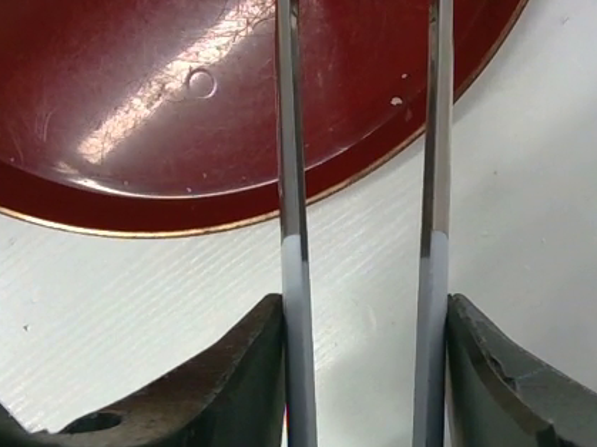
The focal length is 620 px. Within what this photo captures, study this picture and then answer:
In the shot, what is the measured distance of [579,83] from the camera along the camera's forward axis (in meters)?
0.227

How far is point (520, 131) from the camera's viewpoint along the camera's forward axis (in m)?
0.233

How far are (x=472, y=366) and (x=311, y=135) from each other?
0.157m

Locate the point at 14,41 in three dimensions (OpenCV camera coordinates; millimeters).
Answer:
(-106, -69, 248)

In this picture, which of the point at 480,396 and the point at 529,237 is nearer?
the point at 480,396

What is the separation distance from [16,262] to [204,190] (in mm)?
86

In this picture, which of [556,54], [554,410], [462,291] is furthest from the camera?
[462,291]

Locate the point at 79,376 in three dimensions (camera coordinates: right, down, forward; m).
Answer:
(-0.092, 0.066, 0.274)

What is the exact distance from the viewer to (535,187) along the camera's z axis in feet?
0.774

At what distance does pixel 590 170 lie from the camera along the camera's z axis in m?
0.232

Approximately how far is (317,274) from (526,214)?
0.289 feet

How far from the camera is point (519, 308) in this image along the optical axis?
245 millimetres

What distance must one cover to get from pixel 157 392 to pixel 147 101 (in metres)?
0.174

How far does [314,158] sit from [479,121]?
0.066 m

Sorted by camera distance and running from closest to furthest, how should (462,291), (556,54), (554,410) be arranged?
(554,410) → (556,54) → (462,291)

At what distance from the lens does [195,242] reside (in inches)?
10.11

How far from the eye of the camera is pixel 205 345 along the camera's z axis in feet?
0.868

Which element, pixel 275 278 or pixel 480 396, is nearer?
pixel 480 396

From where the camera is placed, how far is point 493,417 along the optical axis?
73 mm

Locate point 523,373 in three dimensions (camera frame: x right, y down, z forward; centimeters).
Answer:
(3.5, 2.3, 9.1)

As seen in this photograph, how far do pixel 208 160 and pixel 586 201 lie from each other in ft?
0.493

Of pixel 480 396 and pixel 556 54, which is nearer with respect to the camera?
pixel 480 396

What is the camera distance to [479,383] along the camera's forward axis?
0.090 meters
